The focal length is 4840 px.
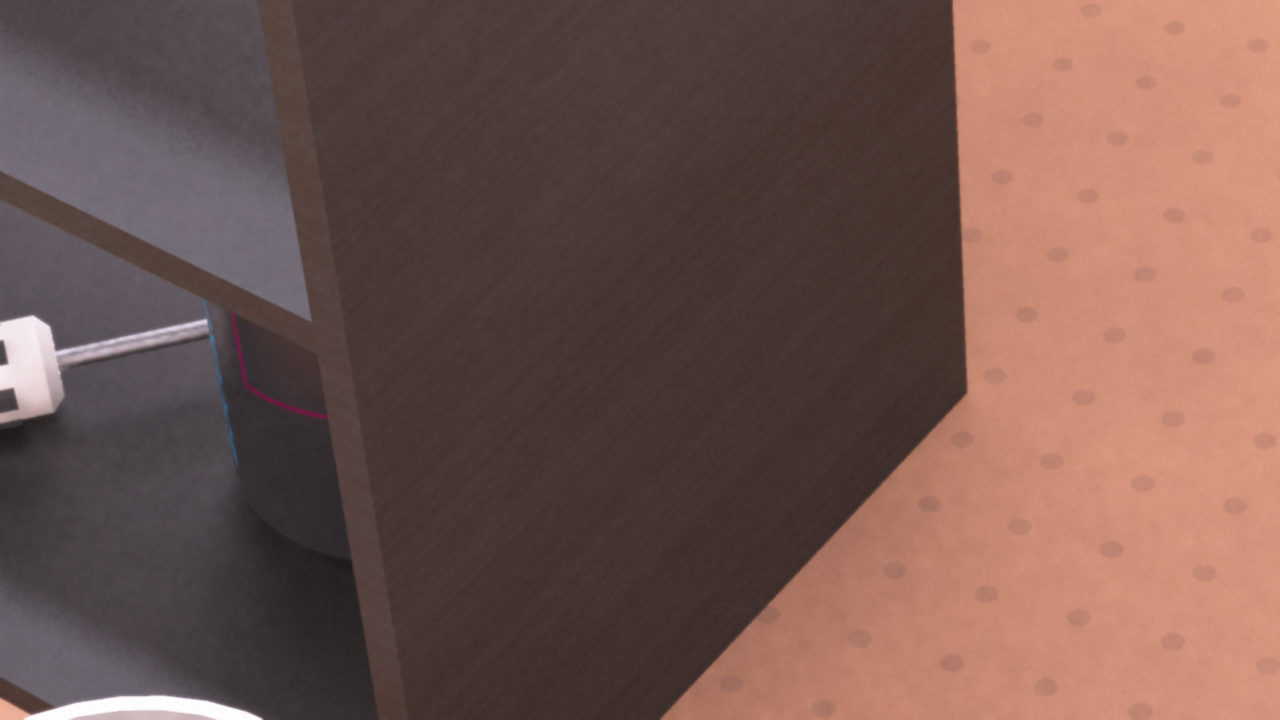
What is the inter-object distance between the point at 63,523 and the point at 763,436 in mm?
156

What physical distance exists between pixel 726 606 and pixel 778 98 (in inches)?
4.68

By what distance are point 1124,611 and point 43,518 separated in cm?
22.7

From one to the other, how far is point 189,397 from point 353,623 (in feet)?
0.258

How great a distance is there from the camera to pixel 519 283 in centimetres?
86.2

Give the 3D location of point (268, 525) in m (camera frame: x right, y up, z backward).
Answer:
(-0.078, -0.035, -1.011)

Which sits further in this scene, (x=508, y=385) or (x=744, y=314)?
(x=744, y=314)

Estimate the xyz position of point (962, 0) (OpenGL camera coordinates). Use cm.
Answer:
(7.5, 8.4, -112.7)

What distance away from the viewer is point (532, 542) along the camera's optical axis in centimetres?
90.3

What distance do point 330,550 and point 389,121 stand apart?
0.204m

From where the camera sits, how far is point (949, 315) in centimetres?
101.2

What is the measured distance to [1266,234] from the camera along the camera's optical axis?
1063mm

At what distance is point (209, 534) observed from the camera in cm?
101.0

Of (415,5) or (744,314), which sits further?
(744,314)

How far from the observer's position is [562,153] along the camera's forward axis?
857 millimetres

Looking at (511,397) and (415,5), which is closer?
(415,5)

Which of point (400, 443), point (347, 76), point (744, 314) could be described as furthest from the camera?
point (744, 314)

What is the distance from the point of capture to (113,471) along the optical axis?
1026 millimetres

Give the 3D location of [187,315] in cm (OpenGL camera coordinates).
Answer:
(-9.9, 1.0, -105.9)

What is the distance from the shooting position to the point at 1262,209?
3.506 ft

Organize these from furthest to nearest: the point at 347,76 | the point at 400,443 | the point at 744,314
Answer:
the point at 744,314
the point at 400,443
the point at 347,76

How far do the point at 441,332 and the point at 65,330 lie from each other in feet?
0.755

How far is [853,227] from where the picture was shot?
961mm
